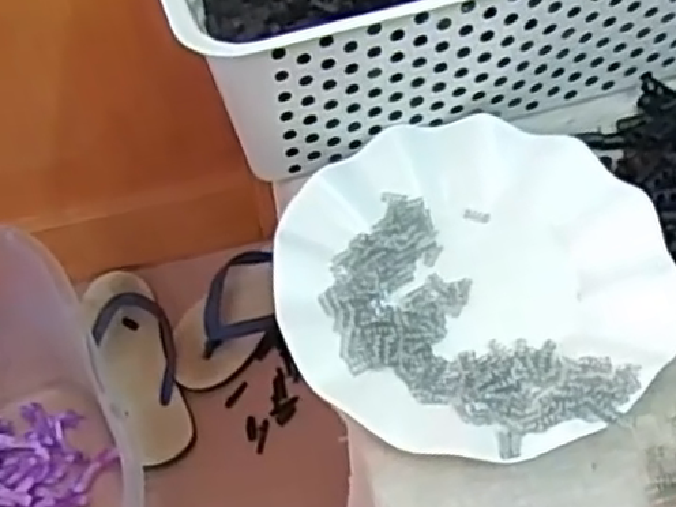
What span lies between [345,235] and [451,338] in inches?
2.99

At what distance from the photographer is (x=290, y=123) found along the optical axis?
17.91 inches

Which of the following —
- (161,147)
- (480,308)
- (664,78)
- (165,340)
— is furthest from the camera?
(165,340)

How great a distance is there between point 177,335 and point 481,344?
0.60m

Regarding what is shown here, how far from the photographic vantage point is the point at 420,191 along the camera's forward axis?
0.48 metres

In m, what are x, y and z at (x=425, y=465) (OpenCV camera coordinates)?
(0.038, 0.093, 0.401)

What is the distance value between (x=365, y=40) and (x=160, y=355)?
0.63 metres

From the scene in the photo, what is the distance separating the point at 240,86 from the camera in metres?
0.43

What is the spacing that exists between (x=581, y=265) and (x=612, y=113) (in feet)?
0.34

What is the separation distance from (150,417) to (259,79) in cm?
58.8

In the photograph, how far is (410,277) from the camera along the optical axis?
0.45 meters

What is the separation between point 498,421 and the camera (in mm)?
396

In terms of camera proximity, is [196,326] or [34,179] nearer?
[34,179]

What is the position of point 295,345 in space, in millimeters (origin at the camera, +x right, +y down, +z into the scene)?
(-20, 42, 419)

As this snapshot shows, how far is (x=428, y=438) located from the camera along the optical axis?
0.39 metres

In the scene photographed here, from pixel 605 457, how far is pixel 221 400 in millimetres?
609

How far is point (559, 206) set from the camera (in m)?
0.47

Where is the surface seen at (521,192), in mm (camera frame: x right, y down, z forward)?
(94, -31, 473)

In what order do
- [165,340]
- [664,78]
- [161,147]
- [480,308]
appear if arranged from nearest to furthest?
1. [480,308]
2. [664,78]
3. [161,147]
4. [165,340]

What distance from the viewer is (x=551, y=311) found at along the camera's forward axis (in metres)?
0.44

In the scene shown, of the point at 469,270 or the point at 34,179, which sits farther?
the point at 34,179

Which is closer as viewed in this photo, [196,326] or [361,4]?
[361,4]

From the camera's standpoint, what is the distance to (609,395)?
1.295ft
